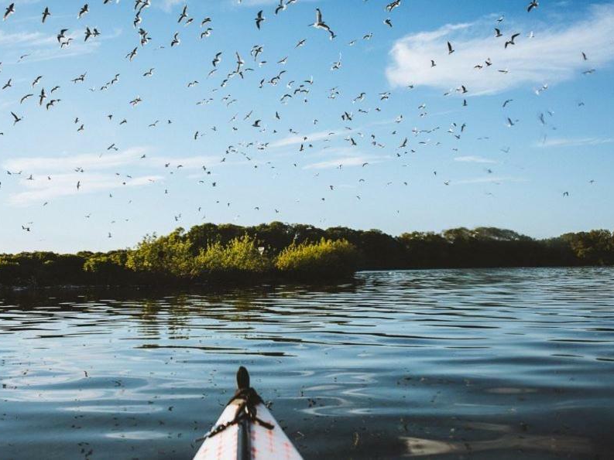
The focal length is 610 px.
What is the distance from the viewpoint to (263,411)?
20.5 ft

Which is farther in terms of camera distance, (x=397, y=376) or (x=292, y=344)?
(x=292, y=344)

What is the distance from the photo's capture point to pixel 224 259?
168 ft

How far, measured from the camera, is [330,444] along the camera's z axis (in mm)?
7039

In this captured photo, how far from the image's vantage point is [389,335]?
16820 mm

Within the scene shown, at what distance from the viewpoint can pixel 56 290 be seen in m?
46.0

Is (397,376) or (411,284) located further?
(411,284)

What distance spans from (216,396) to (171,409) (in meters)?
0.98

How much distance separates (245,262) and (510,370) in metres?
42.5

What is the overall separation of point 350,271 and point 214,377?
58.3m

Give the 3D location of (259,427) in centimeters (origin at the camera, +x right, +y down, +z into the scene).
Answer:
(-45, 188, 576)

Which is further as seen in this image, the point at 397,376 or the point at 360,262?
the point at 360,262

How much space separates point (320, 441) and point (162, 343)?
30.0ft

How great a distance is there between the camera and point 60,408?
8.79m

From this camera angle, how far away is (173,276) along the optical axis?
49.0 m

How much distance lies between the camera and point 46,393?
32.3ft

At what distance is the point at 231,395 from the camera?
9.52 meters

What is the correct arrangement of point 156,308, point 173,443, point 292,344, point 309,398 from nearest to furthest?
point 173,443 → point 309,398 → point 292,344 → point 156,308

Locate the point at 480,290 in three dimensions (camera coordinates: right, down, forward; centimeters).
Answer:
(1144, 400, 4051)

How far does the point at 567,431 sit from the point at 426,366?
14.3 feet

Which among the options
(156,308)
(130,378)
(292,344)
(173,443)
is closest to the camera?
(173,443)

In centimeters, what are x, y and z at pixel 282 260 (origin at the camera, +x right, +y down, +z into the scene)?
(-237, 297, 5933)

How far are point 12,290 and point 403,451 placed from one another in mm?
46105
